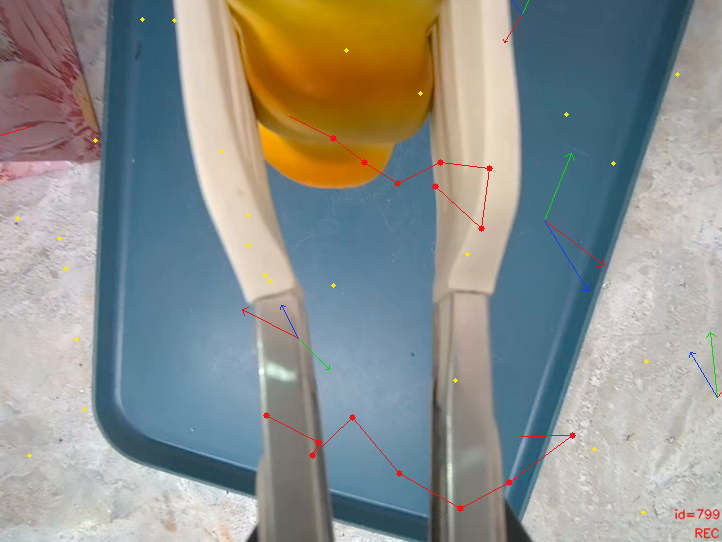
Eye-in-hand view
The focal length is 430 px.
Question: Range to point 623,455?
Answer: 24.7cm.

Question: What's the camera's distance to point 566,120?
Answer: 20.3cm.

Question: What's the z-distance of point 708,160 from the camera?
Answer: 20.4cm.

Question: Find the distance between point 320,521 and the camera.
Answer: 6.6cm.

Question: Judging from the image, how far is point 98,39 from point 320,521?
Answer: 26.6cm.

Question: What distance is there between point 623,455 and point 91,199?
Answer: 34.2cm.

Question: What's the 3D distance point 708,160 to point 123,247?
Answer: 31.8cm.

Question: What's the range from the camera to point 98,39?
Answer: 23.6cm.

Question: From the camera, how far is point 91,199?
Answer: 25.9cm.

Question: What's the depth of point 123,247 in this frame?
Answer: 25.9cm.

